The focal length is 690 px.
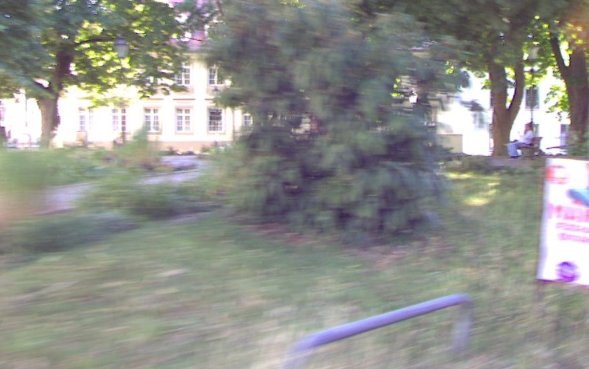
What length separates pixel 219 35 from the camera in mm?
7221

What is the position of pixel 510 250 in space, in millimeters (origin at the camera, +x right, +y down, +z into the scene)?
(2255, 651, 7323)

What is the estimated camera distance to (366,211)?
6.92 meters

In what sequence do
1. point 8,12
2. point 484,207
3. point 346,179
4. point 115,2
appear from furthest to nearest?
point 115,2
point 8,12
point 484,207
point 346,179

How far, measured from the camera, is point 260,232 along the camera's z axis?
673 cm

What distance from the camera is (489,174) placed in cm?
1309

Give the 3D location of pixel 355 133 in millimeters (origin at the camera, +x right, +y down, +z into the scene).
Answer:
(588, -476, 6641)

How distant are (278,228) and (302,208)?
0.32 meters

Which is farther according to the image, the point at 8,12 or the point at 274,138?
the point at 8,12

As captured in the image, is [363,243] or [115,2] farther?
[115,2]

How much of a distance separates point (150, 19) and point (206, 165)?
19635mm

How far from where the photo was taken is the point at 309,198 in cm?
725

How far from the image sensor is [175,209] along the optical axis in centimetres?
769

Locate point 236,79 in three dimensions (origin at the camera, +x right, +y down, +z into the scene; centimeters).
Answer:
(-64, -110, 748)

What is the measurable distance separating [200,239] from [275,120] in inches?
67.6

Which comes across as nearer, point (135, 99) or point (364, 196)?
point (364, 196)

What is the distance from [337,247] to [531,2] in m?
6.93

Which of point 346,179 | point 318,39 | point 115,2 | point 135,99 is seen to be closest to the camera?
point 318,39

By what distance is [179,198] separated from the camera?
8.19 meters

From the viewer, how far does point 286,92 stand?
23.6 feet

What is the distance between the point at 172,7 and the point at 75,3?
16.0 feet

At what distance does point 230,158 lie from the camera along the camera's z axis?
7.54 m

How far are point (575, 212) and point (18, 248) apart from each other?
4.13 meters
